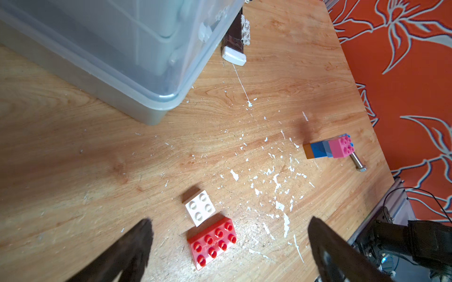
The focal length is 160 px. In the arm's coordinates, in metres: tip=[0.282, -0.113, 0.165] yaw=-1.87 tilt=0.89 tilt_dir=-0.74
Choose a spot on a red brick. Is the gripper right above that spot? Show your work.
Red brick: pixel (212, 243)
Going straight down, the gripper lands at: (178, 206)
Error right in the picture ≈ 0.045 m
Error up in the picture ≈ -0.044 m
Picture right, in the arm's axes = (cos(yaw), sin(yaw)) = (cos(-1.87), sin(-1.87)) = (-0.295, -0.956)
Picture up, in the arm's axes = (-sin(yaw), cos(yaw)) = (0.956, -0.295)
Move = error right * picture right + error up * picture up = 0.045 * (-0.295, -0.956) + (-0.044) * (0.956, -0.295) = (-0.055, -0.030) m
Target = tip + move = (0.282, -0.113) + (-0.055, -0.030) = (0.227, -0.143) m
Distance to move = sqrt((-0.055)^2 + (-0.030)^2) = 0.063 m
Lined up (within 0.02 m)? 0.063 >= 0.02, so no
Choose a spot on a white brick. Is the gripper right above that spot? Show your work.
White brick: pixel (199, 207)
Going straight down, the gripper lands at: (178, 206)
Error right in the picture ≈ 0.025 m
Error up in the picture ≈ -0.001 m
Picture right, in the arm's axes = (cos(yaw), sin(yaw)) = (cos(-1.87), sin(-1.87)) = (-0.295, -0.956)
Picture up, in the arm's axes = (-sin(yaw), cos(yaw)) = (0.956, -0.295)
Move = error right * picture right + error up * picture up = 0.025 * (-0.295, -0.956) + (-0.001) * (0.956, -0.295) = (-0.008, -0.024) m
Target = tip + move = (0.282, -0.113) + (-0.008, -0.024) = (0.274, -0.137) m
Distance to move = sqrt((-0.008)^2 + (-0.024)^2) = 0.025 m
Lined up (within 0.02 m)? 0.025 >= 0.02, so no
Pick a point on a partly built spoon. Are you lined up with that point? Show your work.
Partly built spoon: pixel (328, 148)
Going straight down, the gripper lands at: (178, 206)
Error right in the picture ≈ 0.262 m
Error up in the picture ≈ 0.091 m
Picture right, in the arm's axes = (cos(yaw), sin(yaw)) = (cos(-1.87), sin(-1.87)) = (-0.295, -0.956)
Picture up, in the arm's axes = (-sin(yaw), cos(yaw)) = (0.956, -0.295)
Move = error right * picture right + error up * picture up = 0.262 * (-0.295, -0.956) + 0.091 * (0.956, -0.295) = (0.010, -0.277) m
Target = tip + move = (0.282, -0.113) + (0.010, -0.277) = (0.292, -0.390) m
Distance to move = sqrt(0.010^2 + (-0.277)^2) = 0.277 m
Lined up (within 0.02 m)? 0.277 >= 0.02, so no
